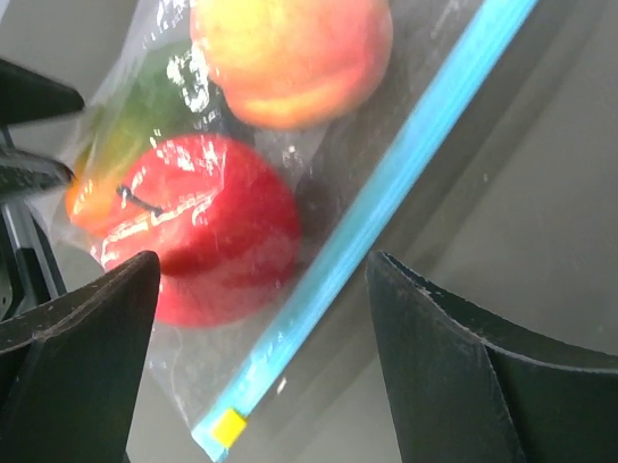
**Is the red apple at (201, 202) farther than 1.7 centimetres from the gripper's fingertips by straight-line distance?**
yes

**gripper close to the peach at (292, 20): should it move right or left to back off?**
left

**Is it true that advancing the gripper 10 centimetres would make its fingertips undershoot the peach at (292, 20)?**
no

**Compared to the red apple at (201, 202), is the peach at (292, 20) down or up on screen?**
up

